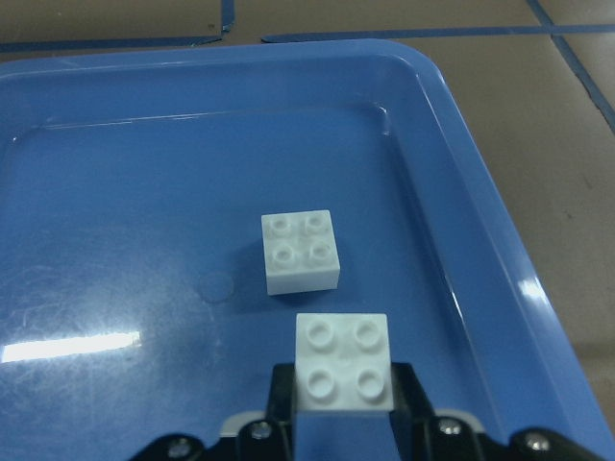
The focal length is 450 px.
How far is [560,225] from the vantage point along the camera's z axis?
23.5 cm

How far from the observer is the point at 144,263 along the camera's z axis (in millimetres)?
212

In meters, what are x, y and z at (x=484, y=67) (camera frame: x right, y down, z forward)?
(0.120, -0.112, 0.307)

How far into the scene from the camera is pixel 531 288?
0.176 meters

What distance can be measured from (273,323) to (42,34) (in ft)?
0.885

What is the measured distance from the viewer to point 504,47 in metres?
0.320

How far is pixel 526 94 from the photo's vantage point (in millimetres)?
292

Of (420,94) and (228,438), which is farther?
(420,94)

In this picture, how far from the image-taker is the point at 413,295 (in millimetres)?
207

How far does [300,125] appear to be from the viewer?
266 mm

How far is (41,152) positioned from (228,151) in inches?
4.04

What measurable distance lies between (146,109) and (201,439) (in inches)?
7.23

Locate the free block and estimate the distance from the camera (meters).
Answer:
(300, 252), 0.195 meters

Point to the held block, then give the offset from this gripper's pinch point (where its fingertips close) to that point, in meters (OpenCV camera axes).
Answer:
(343,360), offset (-0.001, -0.015, -0.014)

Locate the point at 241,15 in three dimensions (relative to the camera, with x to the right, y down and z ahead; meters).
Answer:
(-0.050, -0.159, 0.329)

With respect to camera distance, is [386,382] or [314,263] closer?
[386,382]

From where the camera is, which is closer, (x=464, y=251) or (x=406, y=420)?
(x=406, y=420)

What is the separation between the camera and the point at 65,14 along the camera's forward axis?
32.2 cm

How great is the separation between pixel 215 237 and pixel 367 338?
102mm
